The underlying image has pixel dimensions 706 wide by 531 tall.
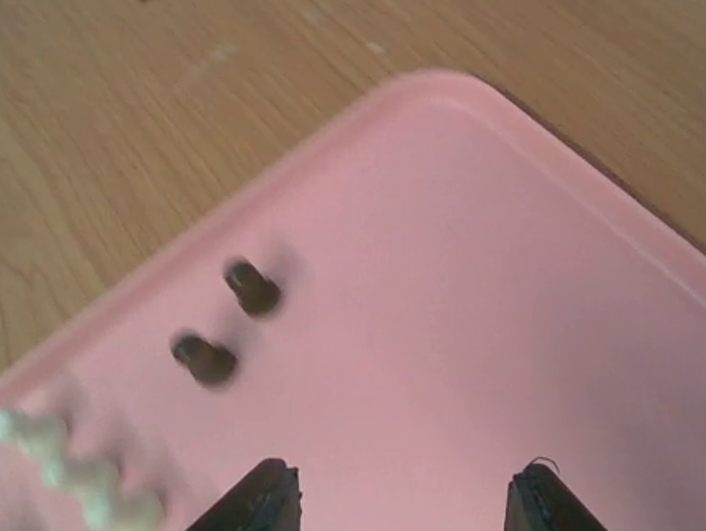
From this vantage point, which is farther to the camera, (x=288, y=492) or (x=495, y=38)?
(x=495, y=38)

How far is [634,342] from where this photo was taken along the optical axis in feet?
0.67

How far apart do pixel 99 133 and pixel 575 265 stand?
0.730ft

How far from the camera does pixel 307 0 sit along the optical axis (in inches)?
12.40

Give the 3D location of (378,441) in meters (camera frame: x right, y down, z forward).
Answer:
(0.009, 0.058, 0.212)

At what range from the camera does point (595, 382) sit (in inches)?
8.00

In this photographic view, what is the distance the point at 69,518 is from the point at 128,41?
0.23m

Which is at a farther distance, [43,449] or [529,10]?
[529,10]

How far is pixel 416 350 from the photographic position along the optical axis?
0.731 feet

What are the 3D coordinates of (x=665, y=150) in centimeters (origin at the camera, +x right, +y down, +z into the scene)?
(11.9, -4.4, 23.5)

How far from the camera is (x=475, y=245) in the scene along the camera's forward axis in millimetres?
235

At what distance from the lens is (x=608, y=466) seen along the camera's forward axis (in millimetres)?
192

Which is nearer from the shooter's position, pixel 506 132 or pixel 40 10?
pixel 506 132

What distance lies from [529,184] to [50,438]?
7.72 inches

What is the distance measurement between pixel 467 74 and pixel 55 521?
22.5cm

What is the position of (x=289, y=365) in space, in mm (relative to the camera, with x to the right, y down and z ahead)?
(-22, 36, 232)

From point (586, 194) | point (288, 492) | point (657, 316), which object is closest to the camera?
point (288, 492)

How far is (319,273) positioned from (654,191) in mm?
128

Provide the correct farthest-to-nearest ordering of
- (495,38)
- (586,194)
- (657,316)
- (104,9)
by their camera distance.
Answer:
(104,9) > (495,38) > (586,194) > (657,316)

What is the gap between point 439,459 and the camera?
205 mm

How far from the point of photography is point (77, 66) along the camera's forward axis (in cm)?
33.1

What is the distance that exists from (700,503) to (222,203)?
0.675 ft

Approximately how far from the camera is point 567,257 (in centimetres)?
22.4
